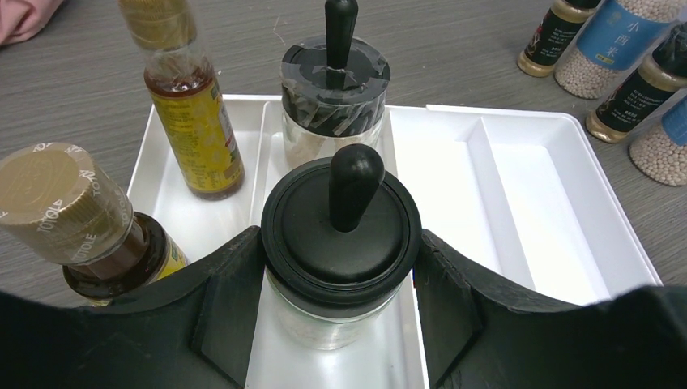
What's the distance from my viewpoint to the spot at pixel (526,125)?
0.305 meters
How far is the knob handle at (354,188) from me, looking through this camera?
0.103 meters
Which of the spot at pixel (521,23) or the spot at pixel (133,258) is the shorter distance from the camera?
The spot at pixel (133,258)
